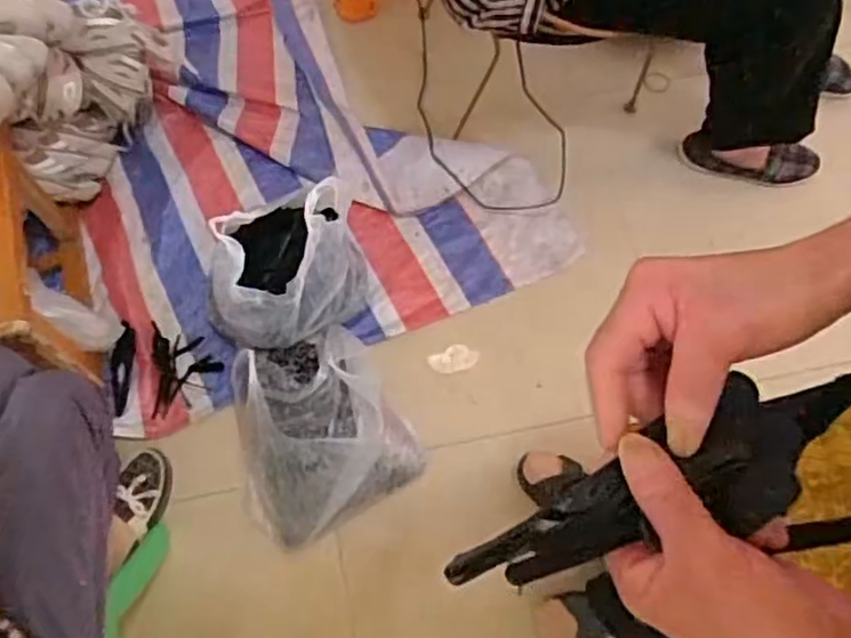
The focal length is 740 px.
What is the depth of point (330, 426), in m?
1.08
